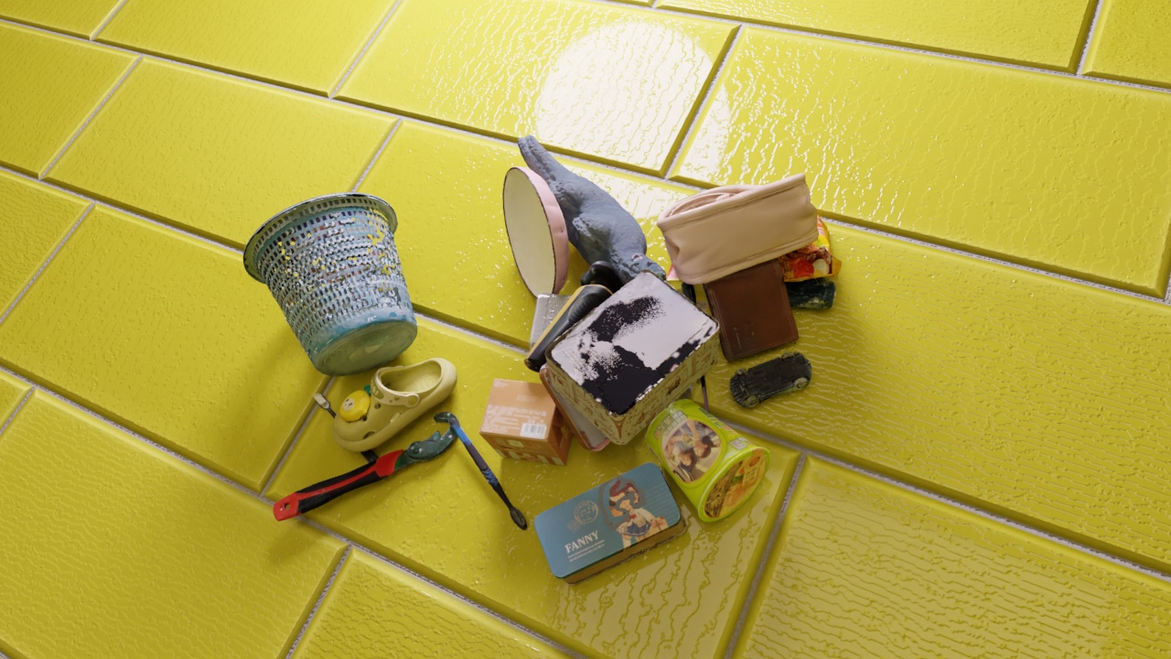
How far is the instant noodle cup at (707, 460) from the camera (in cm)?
101.3
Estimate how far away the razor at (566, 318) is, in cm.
107.2
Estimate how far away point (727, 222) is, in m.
1.077
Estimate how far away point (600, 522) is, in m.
0.986
